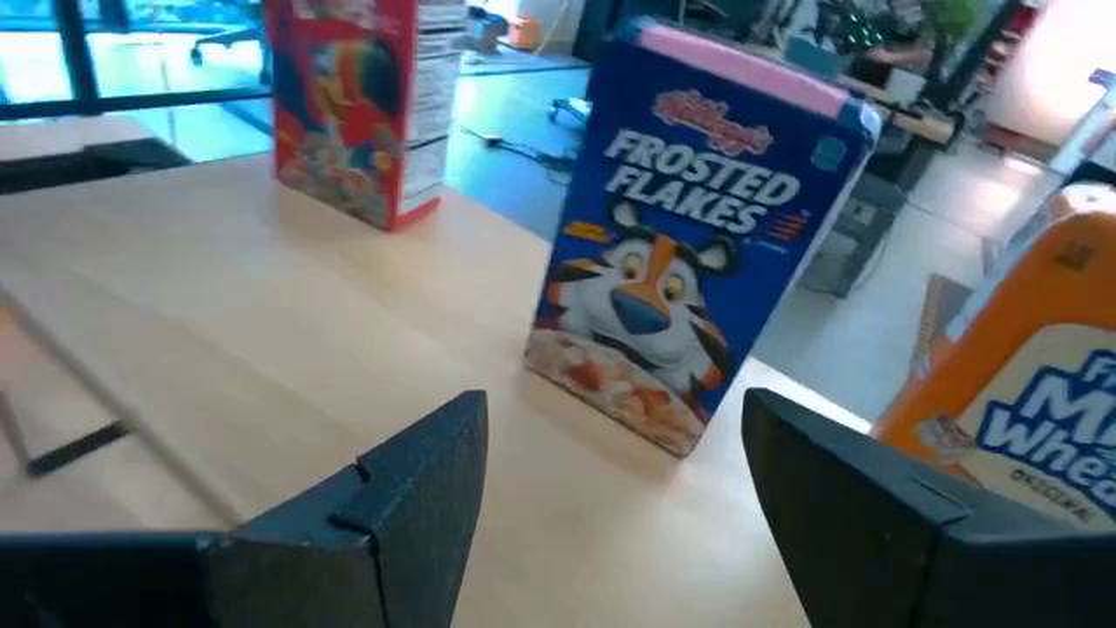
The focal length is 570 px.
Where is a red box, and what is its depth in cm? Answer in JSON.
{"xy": [361, 53], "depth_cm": 23.0}
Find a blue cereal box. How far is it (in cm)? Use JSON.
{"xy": [729, 142], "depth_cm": 14.7}
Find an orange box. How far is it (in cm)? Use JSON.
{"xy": [1001, 412], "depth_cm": 14.1}
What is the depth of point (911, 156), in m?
2.615
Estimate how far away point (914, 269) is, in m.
3.272
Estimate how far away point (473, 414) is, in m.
0.094
